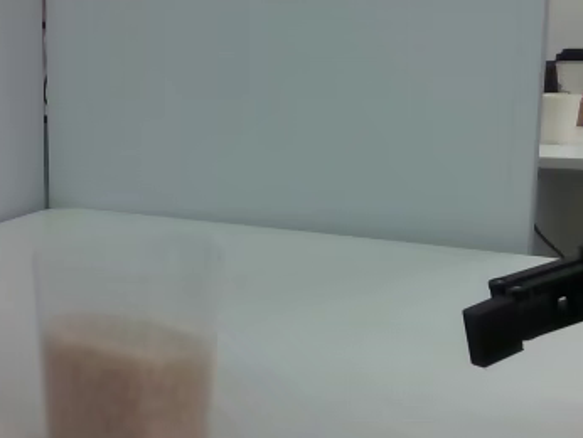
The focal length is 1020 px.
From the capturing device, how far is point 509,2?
28.26 inches

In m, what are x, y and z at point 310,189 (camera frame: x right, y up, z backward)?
(0.015, 0.023, -0.788)

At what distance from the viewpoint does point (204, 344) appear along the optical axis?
366 millimetres

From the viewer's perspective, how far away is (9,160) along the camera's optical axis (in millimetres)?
802

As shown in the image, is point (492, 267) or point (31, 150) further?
point (31, 150)

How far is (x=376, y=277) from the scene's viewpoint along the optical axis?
66.0 cm

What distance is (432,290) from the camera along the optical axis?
2.071ft

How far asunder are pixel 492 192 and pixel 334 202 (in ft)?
0.382

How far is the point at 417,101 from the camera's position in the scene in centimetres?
75.0

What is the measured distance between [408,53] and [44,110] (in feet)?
1.010

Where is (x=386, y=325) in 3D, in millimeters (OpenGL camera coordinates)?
(51, -57, -559)

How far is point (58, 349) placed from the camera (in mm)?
361

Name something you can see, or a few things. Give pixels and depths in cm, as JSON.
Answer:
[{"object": "pale beige rice", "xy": [130, 391], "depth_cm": 35.5}]

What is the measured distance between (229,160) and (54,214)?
154 millimetres

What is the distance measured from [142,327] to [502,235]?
17.84 inches

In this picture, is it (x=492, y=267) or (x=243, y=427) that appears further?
(x=492, y=267)

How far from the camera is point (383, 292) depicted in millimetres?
624

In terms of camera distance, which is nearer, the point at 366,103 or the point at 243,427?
the point at 243,427
